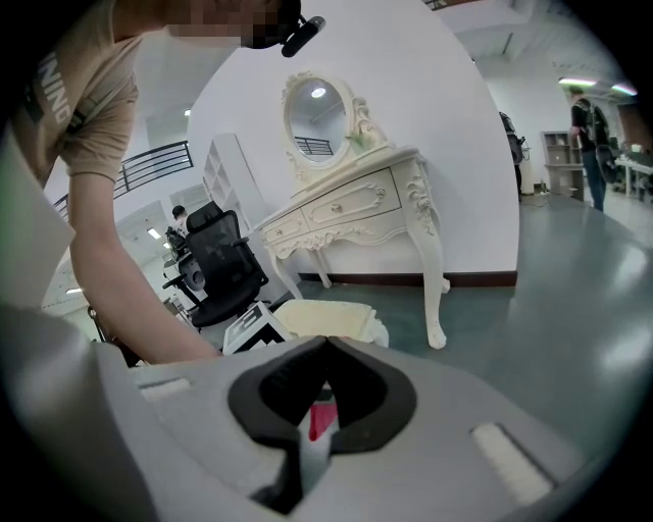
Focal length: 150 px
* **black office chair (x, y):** (220, 265)
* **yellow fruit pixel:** no yellow fruit in this image
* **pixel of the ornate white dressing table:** (347, 220)
